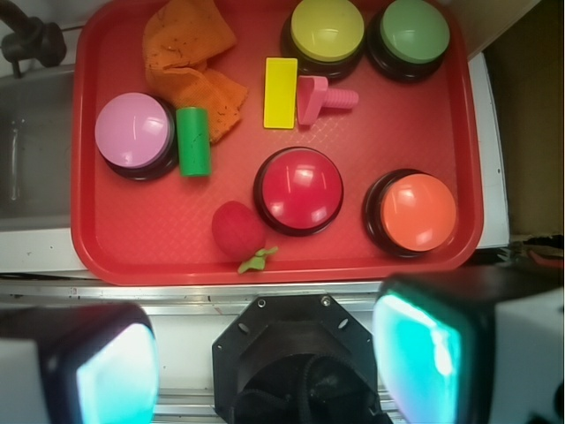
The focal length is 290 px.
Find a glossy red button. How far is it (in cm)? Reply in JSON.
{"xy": [299, 190], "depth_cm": 25.8}
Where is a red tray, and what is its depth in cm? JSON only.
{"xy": [89, 176], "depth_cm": 28.1}
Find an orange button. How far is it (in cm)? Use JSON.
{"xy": [417, 211], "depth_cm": 26.2}
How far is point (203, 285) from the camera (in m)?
0.274
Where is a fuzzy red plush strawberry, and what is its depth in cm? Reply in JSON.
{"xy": [237, 230], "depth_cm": 24.7}
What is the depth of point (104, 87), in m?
0.290
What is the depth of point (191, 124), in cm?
25.8
